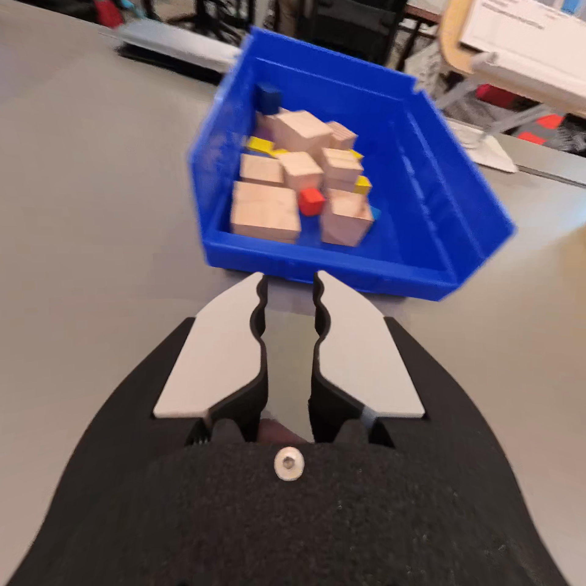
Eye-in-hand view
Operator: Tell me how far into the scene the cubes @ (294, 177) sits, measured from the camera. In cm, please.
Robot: 25 cm
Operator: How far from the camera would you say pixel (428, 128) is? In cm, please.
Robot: 27 cm
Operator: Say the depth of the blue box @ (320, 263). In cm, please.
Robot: 18 cm
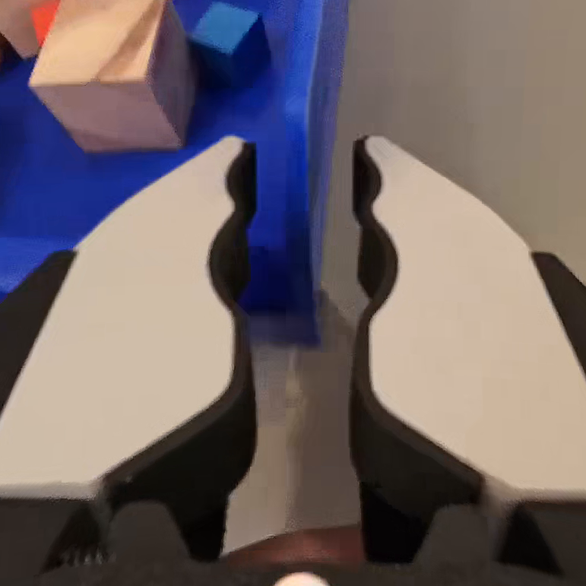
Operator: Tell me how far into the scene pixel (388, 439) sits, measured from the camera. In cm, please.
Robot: 7 cm
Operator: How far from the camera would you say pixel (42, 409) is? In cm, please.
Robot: 7 cm
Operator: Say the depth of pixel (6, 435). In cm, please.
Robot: 7 cm
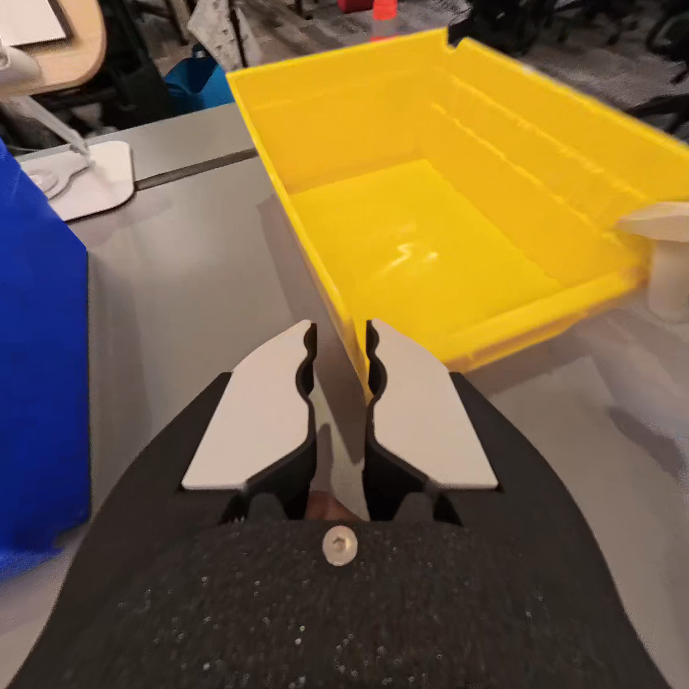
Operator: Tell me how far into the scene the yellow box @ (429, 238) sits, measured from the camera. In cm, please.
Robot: 28 cm
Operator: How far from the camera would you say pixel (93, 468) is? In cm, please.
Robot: 19 cm
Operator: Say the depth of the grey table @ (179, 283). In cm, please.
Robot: 27 cm
